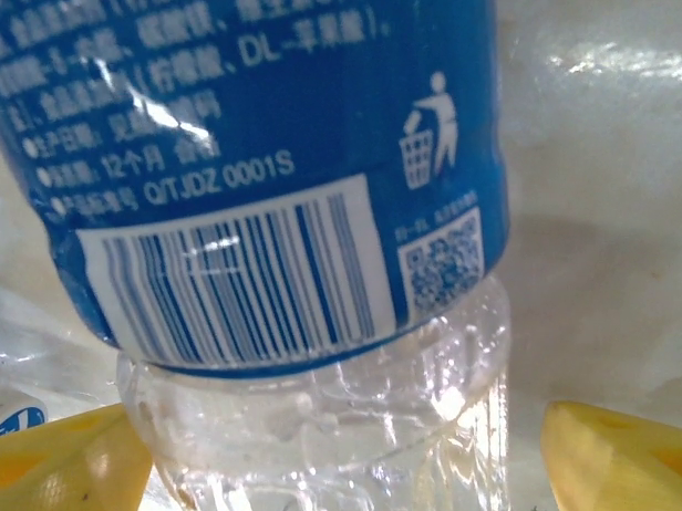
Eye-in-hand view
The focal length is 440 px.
Depth estimate for the spot at pixel column 569, row 279, please. Use mm. Answer: 96 millimeters
please estimate depth for the blue-label bottle @ column 267, row 188
Use mm. Answer: 49 millimeters
Is the spot at pixel column 45, row 352 in excess of 300 millimeters from the lens? Answer: no
If you measured from the camera, how much farther would the spot at pixel column 545, row 348 be than the spot at pixel column 663, row 127 (mm)? Answer: 27 millimeters
How far is the spot at pixel column 493, row 431 from where the picture was taken (mm)? Answer: 115 millimeters
How far away does the spot at pixel column 632, row 482 sit from the point where this was shot (mm)? Answer: 65 millimeters
Checking: how far is the spot at pixel column 611, row 499 from my camera right now (mm)? Answer: 70 millimeters
Between the spot at pixel column 611, row 499 and the blue-label bottle @ column 267, row 188, how far is it (mm)? Answer: 74 millimeters
